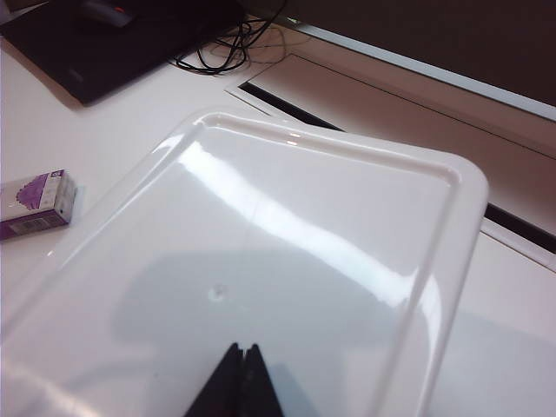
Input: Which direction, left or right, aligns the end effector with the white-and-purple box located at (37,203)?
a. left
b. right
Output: a
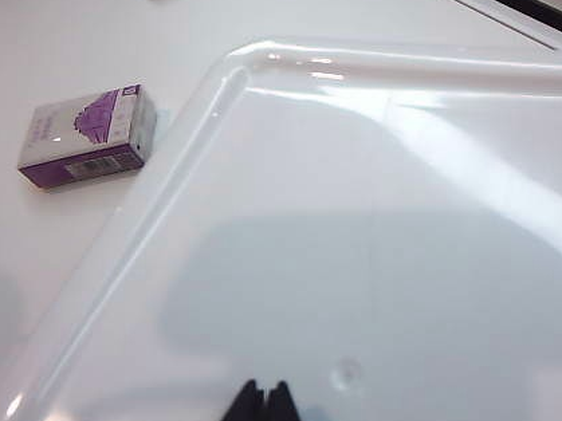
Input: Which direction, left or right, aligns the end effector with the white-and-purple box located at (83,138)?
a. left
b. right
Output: a
